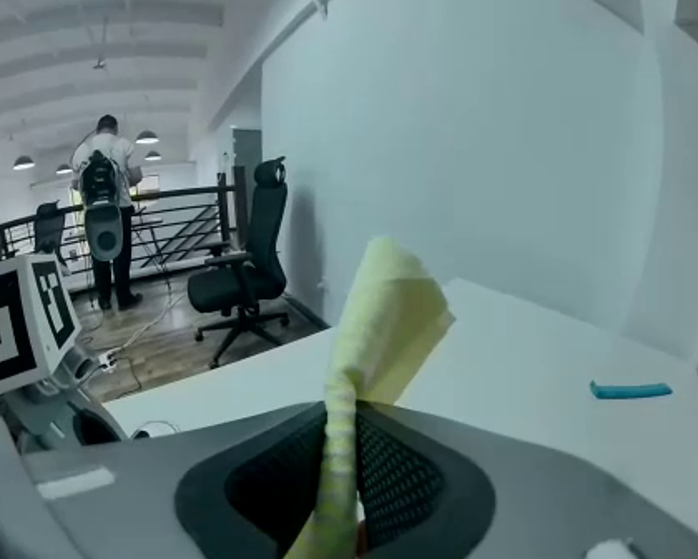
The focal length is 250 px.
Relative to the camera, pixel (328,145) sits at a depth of 130 centimeters.
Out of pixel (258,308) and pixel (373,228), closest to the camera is pixel (373,228).
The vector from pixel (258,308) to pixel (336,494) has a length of 134 centimeters.
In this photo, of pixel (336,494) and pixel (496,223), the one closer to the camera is pixel (336,494).
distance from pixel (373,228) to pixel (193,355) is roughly 136 centimeters
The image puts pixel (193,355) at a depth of 143 centimeters.
